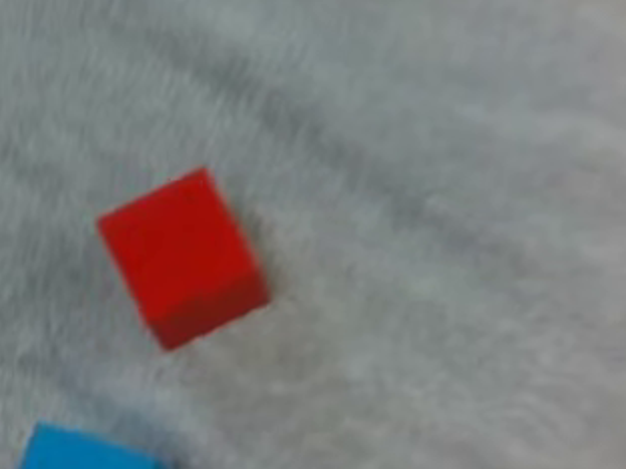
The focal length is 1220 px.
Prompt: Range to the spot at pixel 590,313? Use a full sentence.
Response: The distance between the lens and the spot at pixel 590,313 is 39.5 cm.

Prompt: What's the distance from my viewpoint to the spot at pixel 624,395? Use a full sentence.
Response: The z-distance from the camera to the spot at pixel 624,395 is 38.5 cm.

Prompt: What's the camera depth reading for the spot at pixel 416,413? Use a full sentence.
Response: The distance between the lens and the spot at pixel 416,413 is 38.5 cm.

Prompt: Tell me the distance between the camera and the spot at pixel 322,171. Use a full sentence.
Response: As far as I can tell, the spot at pixel 322,171 is 41.7 cm from the camera.

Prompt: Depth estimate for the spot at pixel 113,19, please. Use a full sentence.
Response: The camera sees the spot at pixel 113,19 at a depth of 44.2 cm.

